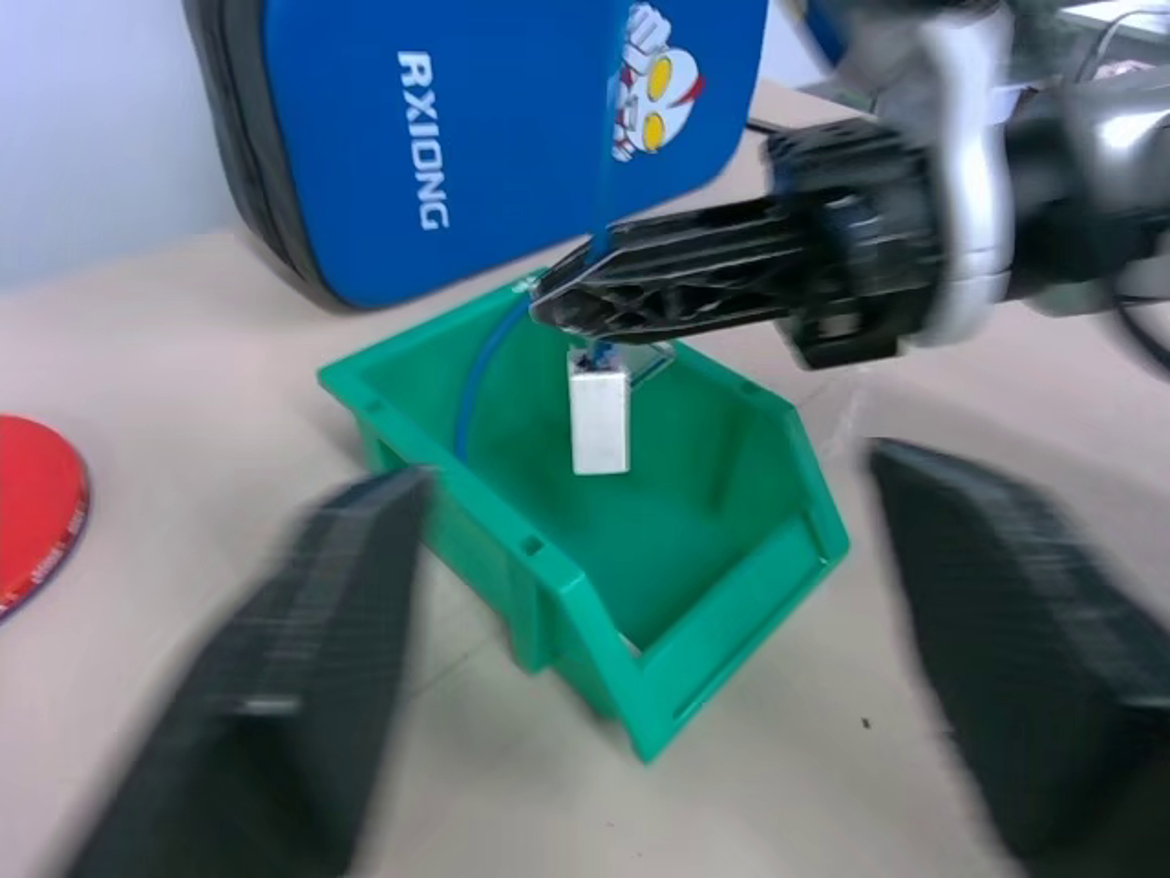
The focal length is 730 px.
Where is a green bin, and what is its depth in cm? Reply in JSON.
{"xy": [587, 608], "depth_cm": 18.9}
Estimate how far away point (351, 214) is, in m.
0.367
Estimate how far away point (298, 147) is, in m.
0.332
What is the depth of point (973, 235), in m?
0.169
